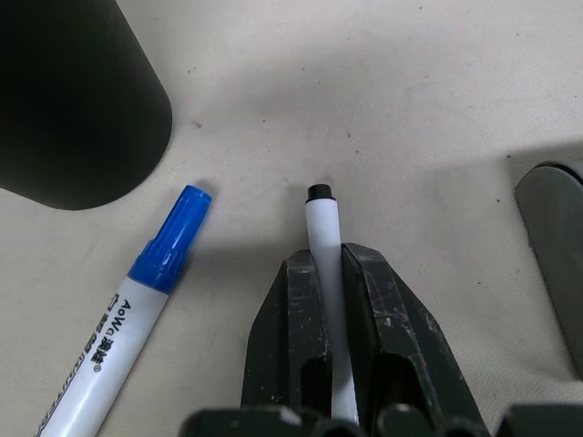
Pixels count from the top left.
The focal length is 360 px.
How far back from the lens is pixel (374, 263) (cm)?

8.1 centimetres

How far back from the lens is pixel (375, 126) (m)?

0.128 metres

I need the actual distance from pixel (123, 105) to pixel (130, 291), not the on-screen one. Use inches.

2.2 inches

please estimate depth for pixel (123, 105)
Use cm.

10.6 centimetres

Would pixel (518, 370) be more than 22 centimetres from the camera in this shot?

no

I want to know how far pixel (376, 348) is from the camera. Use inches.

2.4 inches

